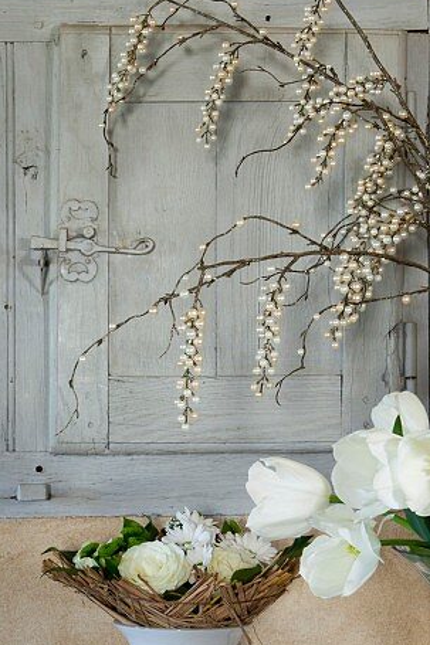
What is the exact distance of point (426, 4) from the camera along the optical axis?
2057 mm

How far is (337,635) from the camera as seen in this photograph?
198 centimetres

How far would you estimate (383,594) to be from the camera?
1986 mm

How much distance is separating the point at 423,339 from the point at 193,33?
0.55 meters

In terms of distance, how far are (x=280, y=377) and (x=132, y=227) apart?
12.0 inches

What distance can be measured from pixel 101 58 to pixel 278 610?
32.8 inches

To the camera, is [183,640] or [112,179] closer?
[183,640]

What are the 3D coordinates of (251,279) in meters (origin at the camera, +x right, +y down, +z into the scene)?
(0.05, -0.06, 2.01)

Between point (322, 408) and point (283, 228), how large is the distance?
266 millimetres

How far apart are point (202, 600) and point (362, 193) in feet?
1.98

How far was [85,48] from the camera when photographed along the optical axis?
2.01 meters

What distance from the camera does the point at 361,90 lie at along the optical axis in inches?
75.3

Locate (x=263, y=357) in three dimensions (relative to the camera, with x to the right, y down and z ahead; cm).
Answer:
(6, 5, 179)

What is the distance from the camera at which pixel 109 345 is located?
1991 millimetres

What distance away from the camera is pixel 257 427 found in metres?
2.00

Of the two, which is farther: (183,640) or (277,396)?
(277,396)

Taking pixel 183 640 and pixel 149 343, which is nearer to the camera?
pixel 183 640

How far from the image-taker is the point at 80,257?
6.54 feet

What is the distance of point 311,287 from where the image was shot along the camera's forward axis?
79.7 inches

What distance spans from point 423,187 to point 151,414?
49 centimetres

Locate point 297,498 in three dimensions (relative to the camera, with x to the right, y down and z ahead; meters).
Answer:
(0.08, 0.18, 1.38)
